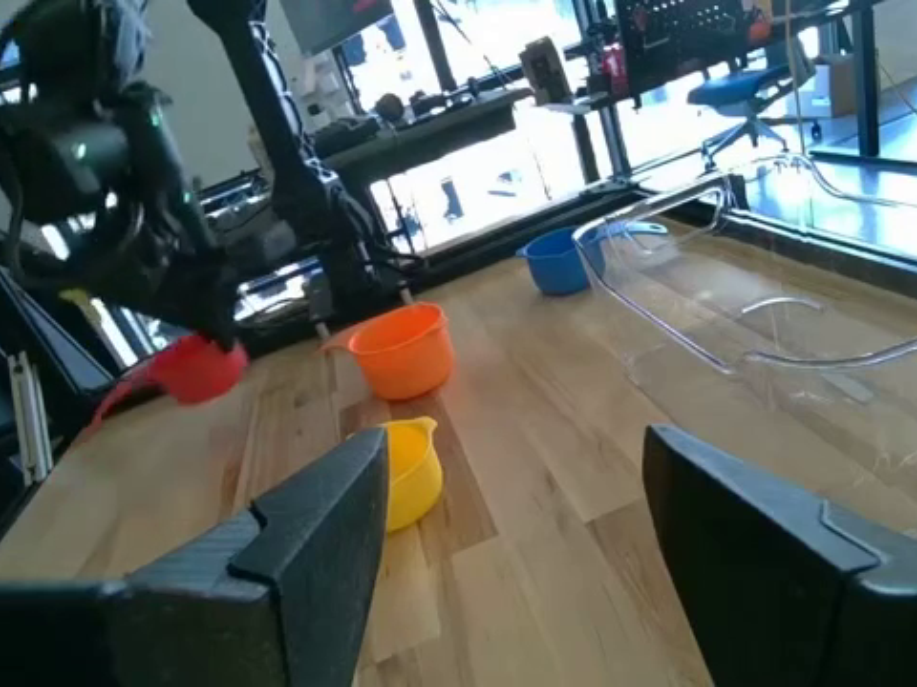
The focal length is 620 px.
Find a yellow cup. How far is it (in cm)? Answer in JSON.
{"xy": [417, 476], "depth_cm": 36.7}
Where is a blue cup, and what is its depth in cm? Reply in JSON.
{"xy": [556, 268], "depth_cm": 59.7}
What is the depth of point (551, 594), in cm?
30.0
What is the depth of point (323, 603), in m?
0.071
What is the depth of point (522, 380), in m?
0.492
